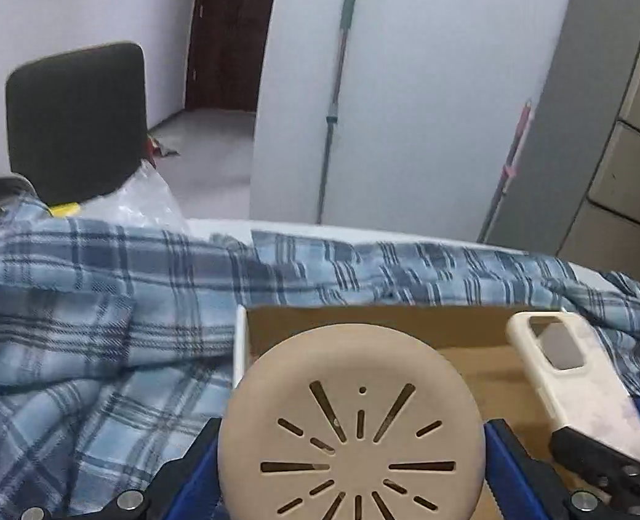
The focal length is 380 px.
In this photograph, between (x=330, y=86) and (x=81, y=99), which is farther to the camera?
(x=330, y=86)

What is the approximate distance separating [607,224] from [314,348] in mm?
1112

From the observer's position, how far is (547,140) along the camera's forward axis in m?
1.056

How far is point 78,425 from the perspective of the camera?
0.161 meters

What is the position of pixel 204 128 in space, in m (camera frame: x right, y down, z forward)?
(-1.077, -1.234, 3.251)

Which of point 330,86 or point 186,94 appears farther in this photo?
point 186,94

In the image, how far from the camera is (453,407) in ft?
0.310

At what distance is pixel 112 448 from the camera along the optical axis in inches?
6.25

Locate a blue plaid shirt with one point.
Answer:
(20, 368)

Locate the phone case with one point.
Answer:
(573, 375)

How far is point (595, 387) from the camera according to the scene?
156 millimetres

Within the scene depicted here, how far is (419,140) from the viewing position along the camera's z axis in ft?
4.114

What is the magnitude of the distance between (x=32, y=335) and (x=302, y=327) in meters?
0.160

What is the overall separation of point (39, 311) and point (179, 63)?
3857 mm

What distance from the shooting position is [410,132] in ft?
4.081

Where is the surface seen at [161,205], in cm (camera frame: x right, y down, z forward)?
(-14.0, -5.2, 31.3)

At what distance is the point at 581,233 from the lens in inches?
34.55

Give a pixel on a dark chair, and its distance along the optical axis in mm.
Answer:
(75, 122), 690 mm

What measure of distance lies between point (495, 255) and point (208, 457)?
382mm

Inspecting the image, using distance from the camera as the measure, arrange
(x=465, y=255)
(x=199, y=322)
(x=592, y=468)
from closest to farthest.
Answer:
(x=592, y=468) < (x=199, y=322) < (x=465, y=255)
